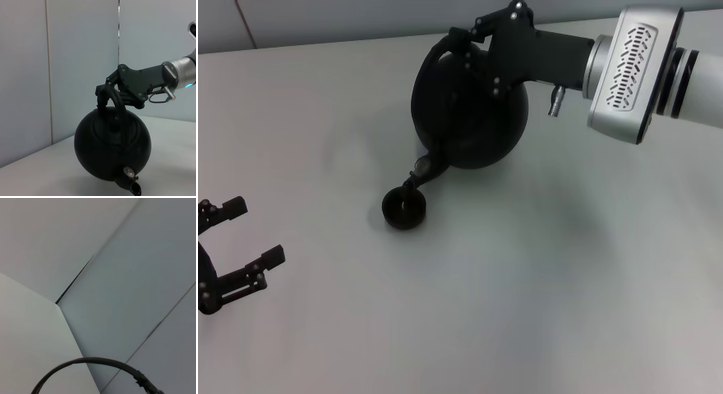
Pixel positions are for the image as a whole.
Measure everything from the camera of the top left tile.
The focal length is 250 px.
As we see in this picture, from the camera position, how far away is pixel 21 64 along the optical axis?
1.819 ft

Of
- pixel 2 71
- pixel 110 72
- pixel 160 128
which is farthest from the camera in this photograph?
pixel 110 72

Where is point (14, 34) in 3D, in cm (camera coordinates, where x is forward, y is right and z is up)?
(53.1, -18.0, 13.6)

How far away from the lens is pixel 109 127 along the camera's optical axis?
0.38 metres

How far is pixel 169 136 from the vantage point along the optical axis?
0.72 meters

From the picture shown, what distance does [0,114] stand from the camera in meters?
0.52

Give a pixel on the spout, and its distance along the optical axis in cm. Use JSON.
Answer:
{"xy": [130, 180], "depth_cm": 34.2}

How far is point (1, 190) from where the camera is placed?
442mm

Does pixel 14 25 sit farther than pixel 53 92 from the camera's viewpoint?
No

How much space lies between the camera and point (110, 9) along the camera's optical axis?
867 mm

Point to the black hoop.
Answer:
(119, 107)

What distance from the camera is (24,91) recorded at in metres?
0.57

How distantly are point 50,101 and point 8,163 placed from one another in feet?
0.59

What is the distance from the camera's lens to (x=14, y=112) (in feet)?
1.81

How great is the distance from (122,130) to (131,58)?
610 mm

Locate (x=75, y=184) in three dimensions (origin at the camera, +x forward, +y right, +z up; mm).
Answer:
(457, -42, -159)

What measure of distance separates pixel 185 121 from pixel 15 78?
23.70 inches
